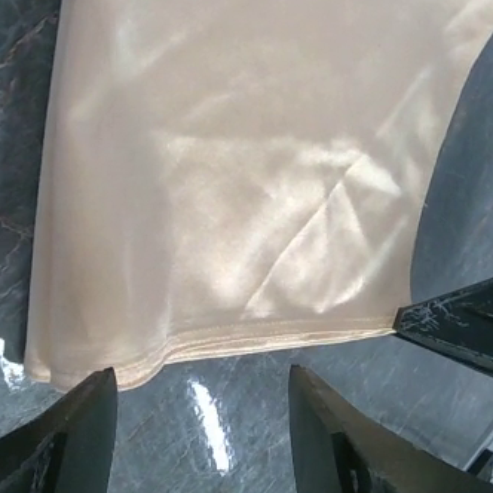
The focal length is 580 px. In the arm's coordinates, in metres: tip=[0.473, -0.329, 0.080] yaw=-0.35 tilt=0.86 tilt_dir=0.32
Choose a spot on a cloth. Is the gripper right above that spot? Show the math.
Cloth: pixel (253, 100)
Where the gripper would land: (86, 316)
Gap right in the picture: about 0.084 m
Gap up in the picture: about 0.062 m
Picture right, in the arm's axes = (cos(yaw), sin(yaw)) = (cos(-0.35), sin(-0.35)) = (0.939, -0.343)
Picture up, in the arm's axes = (-sin(yaw), cos(yaw)) = (0.343, 0.939)
Move = gap right * picture right + gap up * picture up = 0.084 * (0.939, -0.343) + 0.062 * (0.343, 0.939) = (0.100, 0.029) m
New position = tip + move = (0.473, -0.329) + (0.100, 0.029) = (0.573, -0.300) m
Distance to move = sqrt(0.100^2 + 0.029^2) = 0.104 m
Lined up (within 0.02 m)? 0.104 >= 0.02, so no
